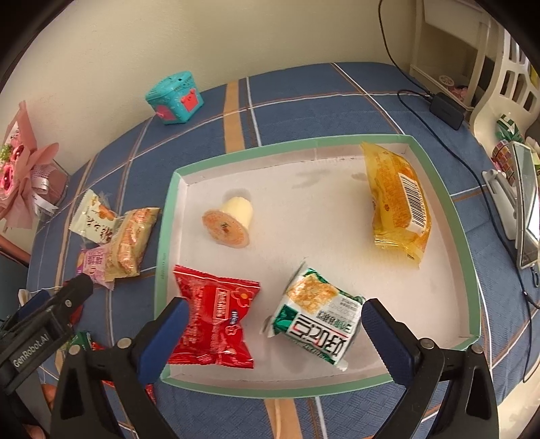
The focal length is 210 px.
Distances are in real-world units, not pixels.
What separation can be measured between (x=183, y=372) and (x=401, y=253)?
9.47 inches

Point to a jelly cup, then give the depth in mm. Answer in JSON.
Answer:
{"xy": [230, 222], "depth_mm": 171}

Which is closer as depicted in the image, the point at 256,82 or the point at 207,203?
the point at 207,203

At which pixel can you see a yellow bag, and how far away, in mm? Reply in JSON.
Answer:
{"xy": [398, 202], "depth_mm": 133}

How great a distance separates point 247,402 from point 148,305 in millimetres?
147

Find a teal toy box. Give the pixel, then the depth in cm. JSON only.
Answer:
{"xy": [173, 98], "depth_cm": 26.5}

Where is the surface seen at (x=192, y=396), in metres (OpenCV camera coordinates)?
(-0.079, 0.156, 0.149)

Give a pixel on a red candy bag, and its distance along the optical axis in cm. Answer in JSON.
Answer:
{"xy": [214, 321], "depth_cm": 13.3}

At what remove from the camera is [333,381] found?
0.14 meters

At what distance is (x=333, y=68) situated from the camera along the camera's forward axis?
0.32m

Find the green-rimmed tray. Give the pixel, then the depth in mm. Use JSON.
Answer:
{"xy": [165, 243], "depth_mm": 191}

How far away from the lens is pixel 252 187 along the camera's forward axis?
22.3 cm

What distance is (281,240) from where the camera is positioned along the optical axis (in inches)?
7.66

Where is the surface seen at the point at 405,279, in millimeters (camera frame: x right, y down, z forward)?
(119, 38, 159)

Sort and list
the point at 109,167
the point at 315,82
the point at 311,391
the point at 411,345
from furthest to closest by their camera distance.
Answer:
1. the point at 109,167
2. the point at 315,82
3. the point at 311,391
4. the point at 411,345

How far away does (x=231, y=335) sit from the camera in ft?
0.47

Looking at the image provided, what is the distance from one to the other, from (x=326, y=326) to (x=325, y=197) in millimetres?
125

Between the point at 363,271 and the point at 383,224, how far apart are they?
45 millimetres

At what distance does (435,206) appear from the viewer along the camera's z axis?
172mm

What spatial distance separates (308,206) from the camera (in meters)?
0.20

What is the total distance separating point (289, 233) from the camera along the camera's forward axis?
196 mm
